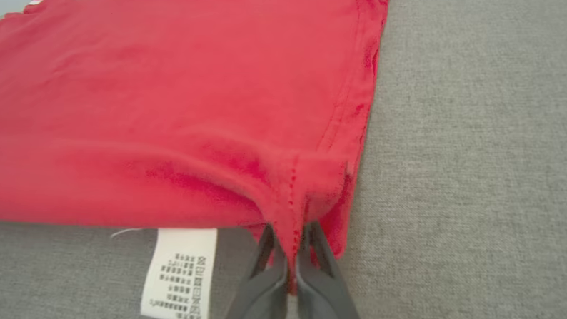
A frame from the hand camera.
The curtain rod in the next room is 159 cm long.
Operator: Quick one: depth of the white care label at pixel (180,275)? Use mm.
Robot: 120mm.
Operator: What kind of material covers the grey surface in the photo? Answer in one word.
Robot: Fabric
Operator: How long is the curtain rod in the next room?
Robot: 159 cm
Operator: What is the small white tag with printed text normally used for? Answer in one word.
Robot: Labelling
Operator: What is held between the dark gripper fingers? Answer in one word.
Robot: Cloth
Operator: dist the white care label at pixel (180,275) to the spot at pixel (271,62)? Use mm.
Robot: 156mm.
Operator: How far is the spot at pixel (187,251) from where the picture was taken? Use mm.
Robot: 126mm.
